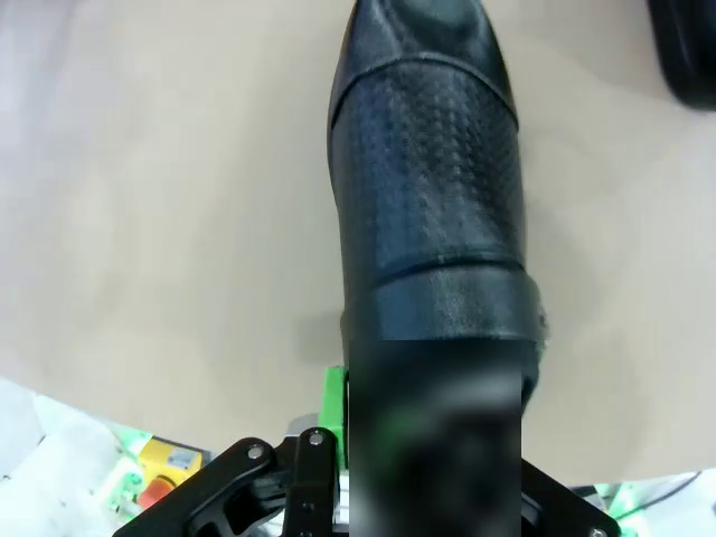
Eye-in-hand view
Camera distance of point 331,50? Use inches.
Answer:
About 7.4 in.
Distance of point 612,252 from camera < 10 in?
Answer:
Yes.
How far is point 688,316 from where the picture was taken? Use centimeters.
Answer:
About 20.0 cm.
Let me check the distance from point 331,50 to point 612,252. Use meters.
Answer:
About 0.188 m.
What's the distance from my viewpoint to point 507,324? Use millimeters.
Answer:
About 102 mm.
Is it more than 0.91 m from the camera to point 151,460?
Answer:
No.
